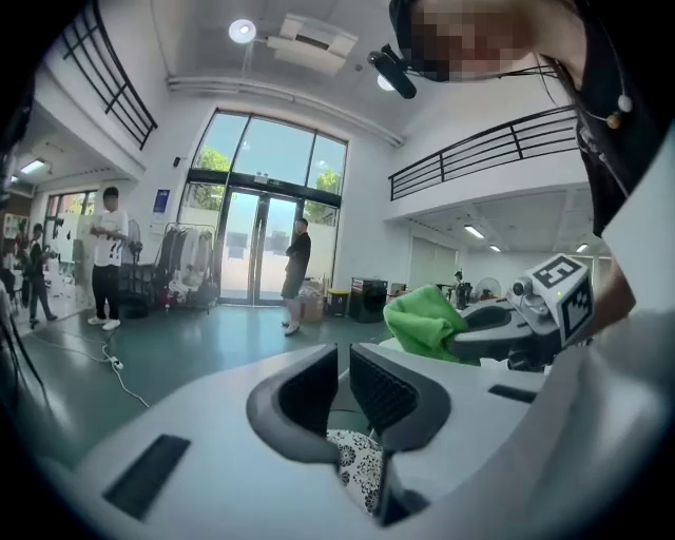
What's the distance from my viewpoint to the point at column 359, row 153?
3.45 meters
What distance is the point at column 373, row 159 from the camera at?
3.64 meters
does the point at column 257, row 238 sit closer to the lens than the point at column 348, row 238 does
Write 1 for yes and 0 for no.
1
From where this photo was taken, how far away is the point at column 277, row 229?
3.12 meters
